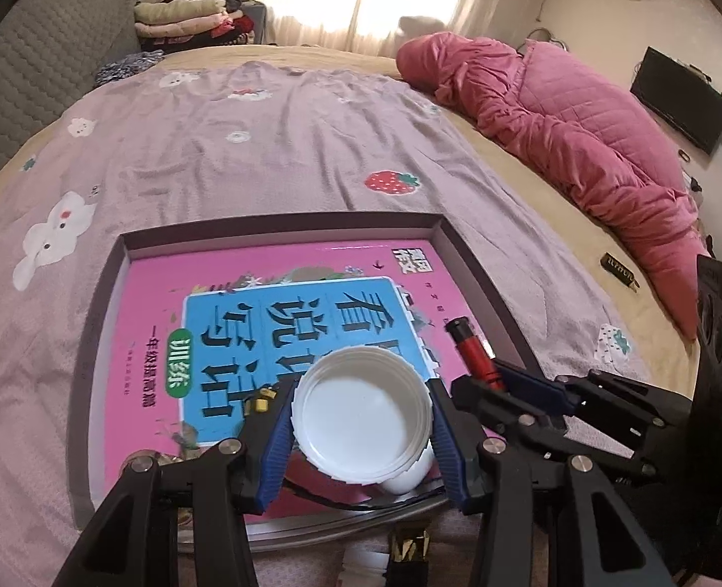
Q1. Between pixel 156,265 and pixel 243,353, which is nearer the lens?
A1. pixel 243,353

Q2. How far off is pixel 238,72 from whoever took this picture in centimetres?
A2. 60.3

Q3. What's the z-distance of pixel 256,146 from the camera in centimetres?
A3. 36.9

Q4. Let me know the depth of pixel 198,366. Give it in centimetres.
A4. 17.6

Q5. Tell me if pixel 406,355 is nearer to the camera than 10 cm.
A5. no

